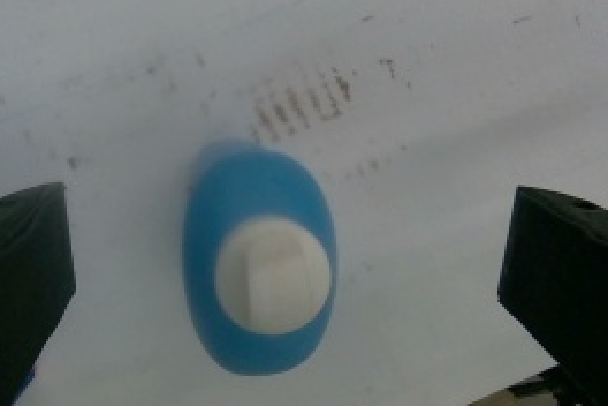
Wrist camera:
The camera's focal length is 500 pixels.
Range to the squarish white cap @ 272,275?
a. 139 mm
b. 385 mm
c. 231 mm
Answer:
a
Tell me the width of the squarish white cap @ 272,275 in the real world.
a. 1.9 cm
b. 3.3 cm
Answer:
b
